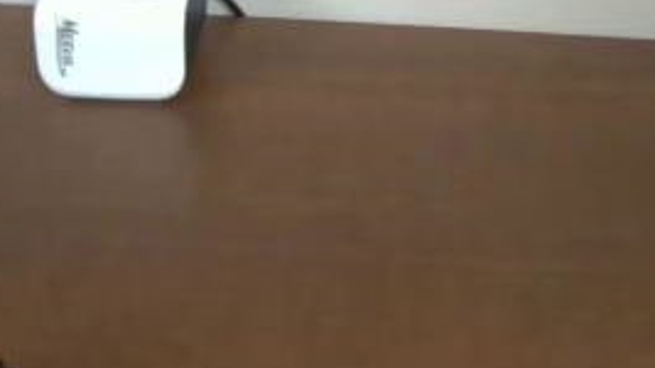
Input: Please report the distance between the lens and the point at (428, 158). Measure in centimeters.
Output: 45.4 cm
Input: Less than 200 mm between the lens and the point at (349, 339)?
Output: No
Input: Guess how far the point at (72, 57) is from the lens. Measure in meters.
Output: 0.493 m
